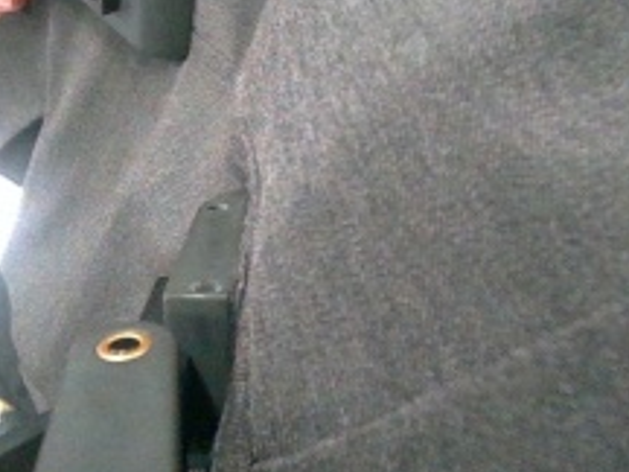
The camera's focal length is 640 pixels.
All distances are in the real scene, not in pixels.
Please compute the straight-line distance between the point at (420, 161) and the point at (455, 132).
0.2 inches or so.
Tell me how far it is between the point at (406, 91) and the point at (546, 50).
Just about 0.6 inches.
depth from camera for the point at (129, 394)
2.6 inches.
